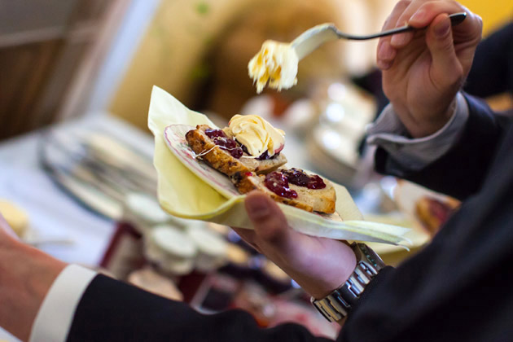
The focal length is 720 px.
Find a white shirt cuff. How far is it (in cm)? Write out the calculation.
Location: (420, 146)
Opposite edges: (368, 143), (462, 130)
Size in the image = sqrt((462 - 368)**2 + (143 - 130)**2) = 95 px
Physical size ~ 8.9 cm
Distance from the camera = focal length * physical size / size in the image = 720 * 8.9 / 95 = 67.5 cm
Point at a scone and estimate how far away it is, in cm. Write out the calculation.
Location: (230, 152)
Opposite edges: (186, 136), (275, 168)
Size in the image = sqrt((275 - 186)**2 + (168 - 136)**2) = 95 px
Physical size ~ 7.1 cm
Distance from the camera = focal length * physical size / size in the image = 720 * 7.1 / 95 = 53.8 cm
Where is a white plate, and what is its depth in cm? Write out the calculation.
Location: (196, 163)
Opposite edges: (165, 128), (232, 196)
Size in the image = sqrt((232 - 165)**2 + (196 - 128)**2) = 95 px
Physical size ~ 6.8 cm
Distance from the camera = focal length * physical size / size in the image = 720 * 6.8 / 95 = 51.5 cm
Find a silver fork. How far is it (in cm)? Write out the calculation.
Location: (335, 33)
Opposite edges: (291, 43), (465, 17)
Size in the image = sqrt((465 - 291)**2 + (43 - 17)**2) = 176 px
Physical size ~ 14.0 cm
Distance from the camera = focal length * physical size / size in the image = 720 * 14.0 / 176 = 57.3 cm
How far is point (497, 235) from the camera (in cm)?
39.4
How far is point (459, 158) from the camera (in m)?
0.69
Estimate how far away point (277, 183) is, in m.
0.53
